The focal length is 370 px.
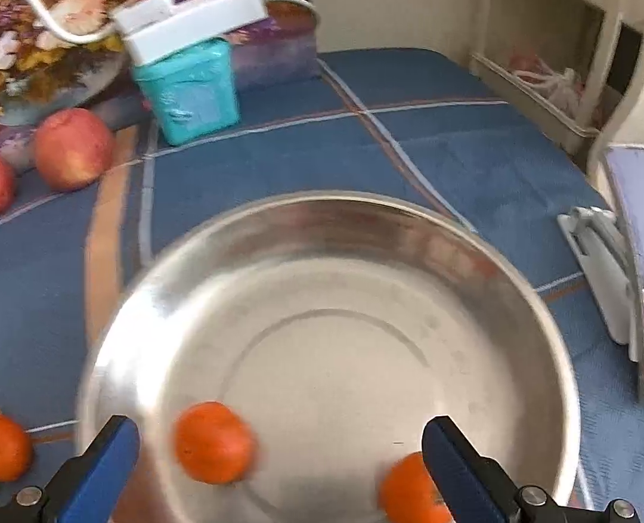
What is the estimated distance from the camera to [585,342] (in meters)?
0.19

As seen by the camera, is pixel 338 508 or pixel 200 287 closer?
pixel 338 508

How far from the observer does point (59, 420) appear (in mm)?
156

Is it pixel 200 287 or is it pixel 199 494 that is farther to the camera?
pixel 200 287

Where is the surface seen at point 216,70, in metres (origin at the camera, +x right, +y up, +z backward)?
(-0.082, 0.165, -0.271)

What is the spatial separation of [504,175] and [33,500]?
33.9 cm

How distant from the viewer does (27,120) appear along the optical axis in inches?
11.25

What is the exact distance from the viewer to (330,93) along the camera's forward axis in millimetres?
355

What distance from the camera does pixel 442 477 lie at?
87 mm

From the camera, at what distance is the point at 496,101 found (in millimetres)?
364

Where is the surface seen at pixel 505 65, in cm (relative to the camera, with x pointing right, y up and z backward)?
(26.3, 28.3, -41.7)

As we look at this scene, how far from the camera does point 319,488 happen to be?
0.473 feet

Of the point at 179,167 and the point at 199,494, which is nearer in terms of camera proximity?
the point at 199,494

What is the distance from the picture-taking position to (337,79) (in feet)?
1.24

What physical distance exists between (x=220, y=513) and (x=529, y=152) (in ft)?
1.22

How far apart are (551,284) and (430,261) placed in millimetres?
95

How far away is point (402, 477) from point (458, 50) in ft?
1.85
